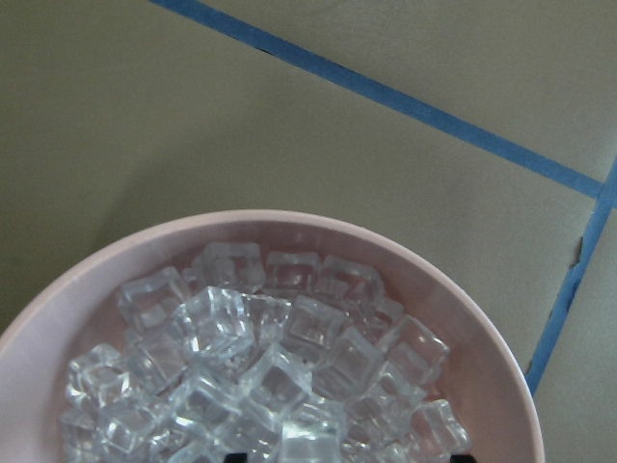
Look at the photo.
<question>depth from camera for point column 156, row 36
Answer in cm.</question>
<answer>Roughly 23 centimetres.</answer>
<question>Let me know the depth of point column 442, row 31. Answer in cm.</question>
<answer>24 centimetres, roughly.</answer>
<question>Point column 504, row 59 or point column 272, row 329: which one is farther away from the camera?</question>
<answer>That's point column 504, row 59.</answer>
